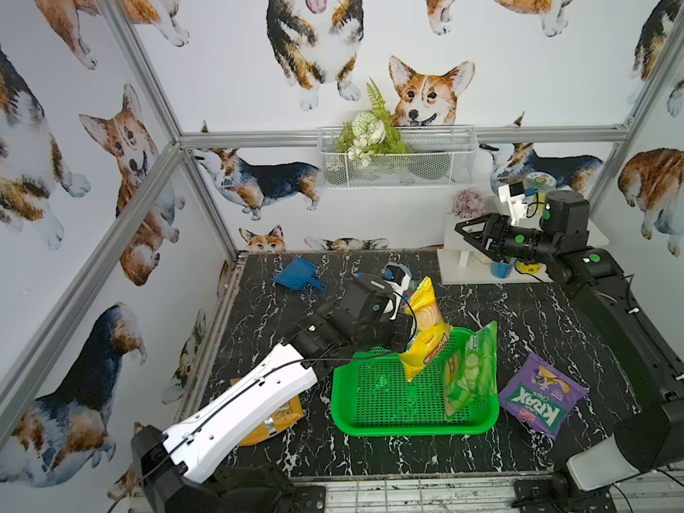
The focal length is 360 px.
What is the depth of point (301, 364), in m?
0.47
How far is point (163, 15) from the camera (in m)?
0.75
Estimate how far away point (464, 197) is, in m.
1.01
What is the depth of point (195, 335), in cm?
104.6
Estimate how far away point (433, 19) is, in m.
0.77
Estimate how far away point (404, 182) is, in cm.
110.1
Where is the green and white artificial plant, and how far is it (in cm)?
(371, 133), 79.2 cm
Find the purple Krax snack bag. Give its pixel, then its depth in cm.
(542, 396), 87.2 cm
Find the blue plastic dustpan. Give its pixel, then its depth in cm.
(300, 273), 119.7 cm
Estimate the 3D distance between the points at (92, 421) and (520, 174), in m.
1.18
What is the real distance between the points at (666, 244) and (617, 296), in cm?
50.6
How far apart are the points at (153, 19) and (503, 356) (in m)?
1.14
